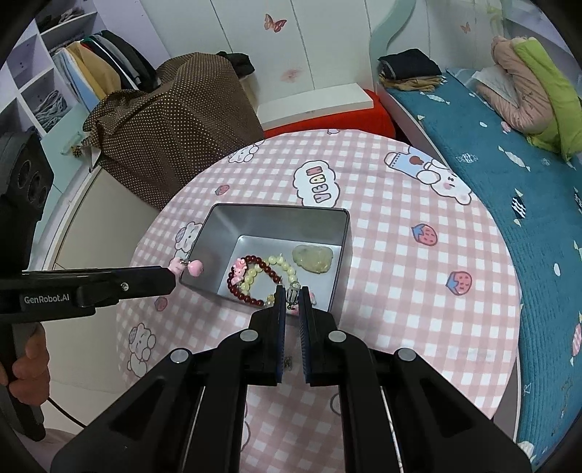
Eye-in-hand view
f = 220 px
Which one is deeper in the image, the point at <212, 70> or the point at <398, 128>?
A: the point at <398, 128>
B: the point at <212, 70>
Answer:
A: the point at <398, 128>
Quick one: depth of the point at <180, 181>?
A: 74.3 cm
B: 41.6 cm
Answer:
A: 74.3 cm
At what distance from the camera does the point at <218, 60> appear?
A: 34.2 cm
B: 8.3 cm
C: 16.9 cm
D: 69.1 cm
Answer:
D: 69.1 cm
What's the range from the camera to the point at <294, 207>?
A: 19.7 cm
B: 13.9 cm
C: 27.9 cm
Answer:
A: 19.7 cm
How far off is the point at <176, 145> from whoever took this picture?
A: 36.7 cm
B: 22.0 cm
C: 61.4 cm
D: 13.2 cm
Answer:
C: 61.4 cm
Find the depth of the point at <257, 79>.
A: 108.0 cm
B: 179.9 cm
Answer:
A: 108.0 cm
